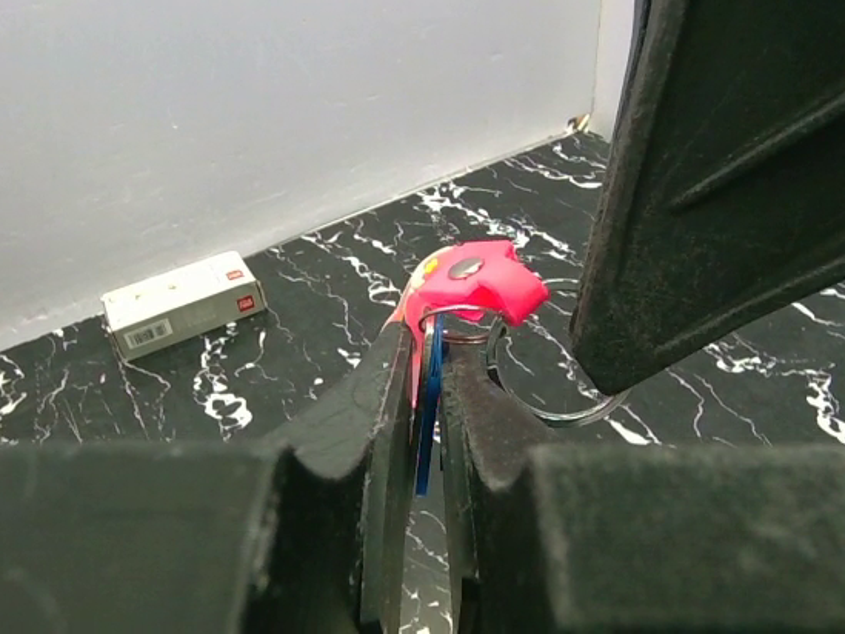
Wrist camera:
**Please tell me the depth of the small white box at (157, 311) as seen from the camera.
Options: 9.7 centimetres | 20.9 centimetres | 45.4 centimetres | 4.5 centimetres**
45.4 centimetres

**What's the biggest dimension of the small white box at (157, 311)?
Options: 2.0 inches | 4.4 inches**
4.4 inches

